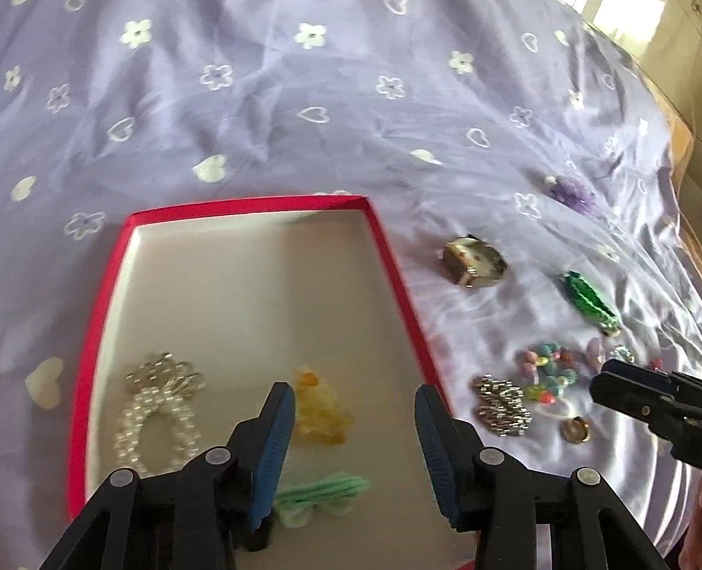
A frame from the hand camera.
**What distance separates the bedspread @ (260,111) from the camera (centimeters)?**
Around 36.6 centimeters.

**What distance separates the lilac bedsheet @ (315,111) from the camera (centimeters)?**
Around 38.0 centimeters.

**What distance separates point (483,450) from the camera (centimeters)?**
Around 7.1 centimeters.

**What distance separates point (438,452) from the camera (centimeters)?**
Around 7.7 centimeters.

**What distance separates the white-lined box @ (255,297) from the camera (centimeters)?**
Around 23.4 centimeters.

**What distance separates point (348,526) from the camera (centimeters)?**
Around 14.2 centimeters.

